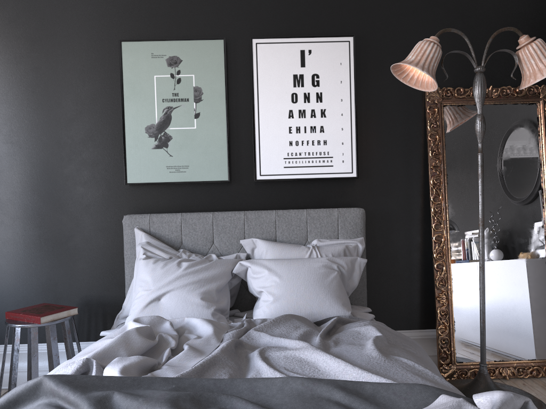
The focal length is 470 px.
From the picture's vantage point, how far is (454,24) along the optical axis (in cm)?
361

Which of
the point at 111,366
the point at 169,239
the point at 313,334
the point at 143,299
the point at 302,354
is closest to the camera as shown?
the point at 111,366

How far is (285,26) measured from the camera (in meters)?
3.58

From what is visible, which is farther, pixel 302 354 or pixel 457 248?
pixel 457 248

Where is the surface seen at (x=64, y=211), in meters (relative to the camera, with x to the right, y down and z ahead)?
(-1.59, -0.02, 3.59)

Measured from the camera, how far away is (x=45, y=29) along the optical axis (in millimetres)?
3537

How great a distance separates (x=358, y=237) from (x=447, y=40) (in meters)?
1.66

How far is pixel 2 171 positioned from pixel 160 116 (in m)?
1.26

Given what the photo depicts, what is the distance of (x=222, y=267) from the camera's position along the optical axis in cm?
310

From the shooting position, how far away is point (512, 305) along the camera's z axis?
11.6 ft

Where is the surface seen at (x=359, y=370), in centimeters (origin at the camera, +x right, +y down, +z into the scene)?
(34, 61, 183)

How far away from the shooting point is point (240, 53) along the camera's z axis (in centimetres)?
358

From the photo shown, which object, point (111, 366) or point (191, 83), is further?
point (191, 83)

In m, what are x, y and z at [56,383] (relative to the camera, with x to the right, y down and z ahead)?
(-0.72, 0.56, 1.56)

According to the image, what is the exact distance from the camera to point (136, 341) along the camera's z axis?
6.84 ft

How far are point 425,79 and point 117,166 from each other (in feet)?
7.50

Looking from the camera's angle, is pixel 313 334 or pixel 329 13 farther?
pixel 329 13

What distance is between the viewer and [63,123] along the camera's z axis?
11.7 ft

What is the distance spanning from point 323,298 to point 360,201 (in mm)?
1055

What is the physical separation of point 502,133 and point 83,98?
3.18 metres

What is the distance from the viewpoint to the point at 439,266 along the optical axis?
3.53 metres

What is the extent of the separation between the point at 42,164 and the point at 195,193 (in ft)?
3.84

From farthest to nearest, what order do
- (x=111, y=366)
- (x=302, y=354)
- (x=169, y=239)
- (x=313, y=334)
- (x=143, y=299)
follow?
1. (x=169, y=239)
2. (x=143, y=299)
3. (x=313, y=334)
4. (x=302, y=354)
5. (x=111, y=366)
